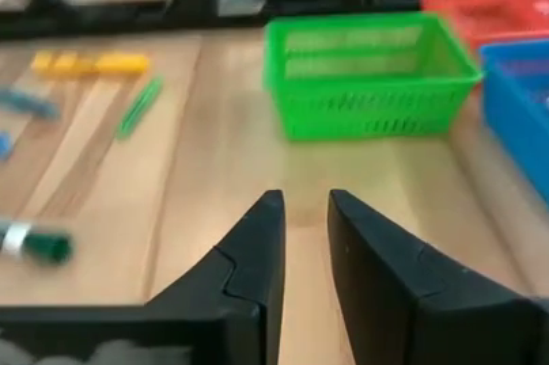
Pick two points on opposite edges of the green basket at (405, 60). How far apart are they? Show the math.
Physical span ≈ 15.0 cm
Edge pixels: (265, 81), (478, 70)
Span in the image = √((478 − 265)² + (81 − 70)²) = 213 px
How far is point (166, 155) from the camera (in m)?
0.34
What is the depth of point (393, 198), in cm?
29.4
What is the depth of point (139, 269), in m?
0.26
